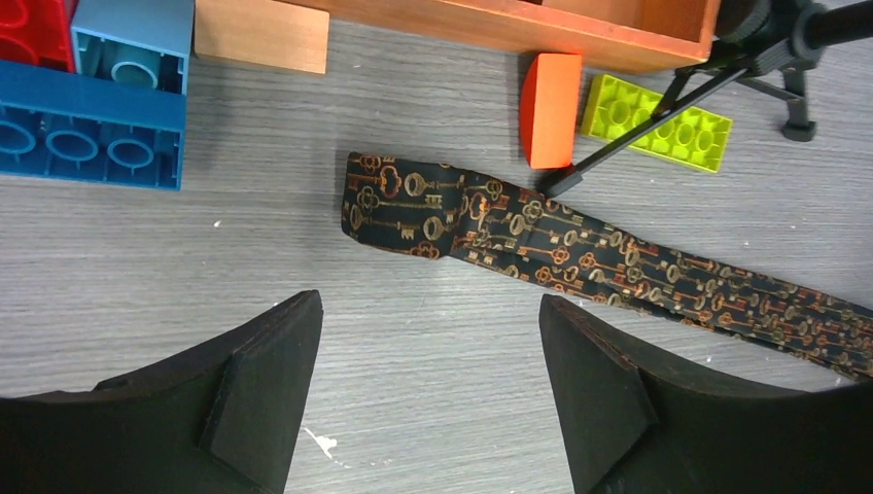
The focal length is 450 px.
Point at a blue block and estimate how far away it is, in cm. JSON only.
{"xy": [89, 129], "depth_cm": 14.4}
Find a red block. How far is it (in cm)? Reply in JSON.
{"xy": [37, 33], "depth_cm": 13.4}
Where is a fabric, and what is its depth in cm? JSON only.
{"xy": [425, 210], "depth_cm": 17.8}
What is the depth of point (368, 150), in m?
0.212
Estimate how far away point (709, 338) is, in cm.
31.5
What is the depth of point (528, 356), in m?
0.267
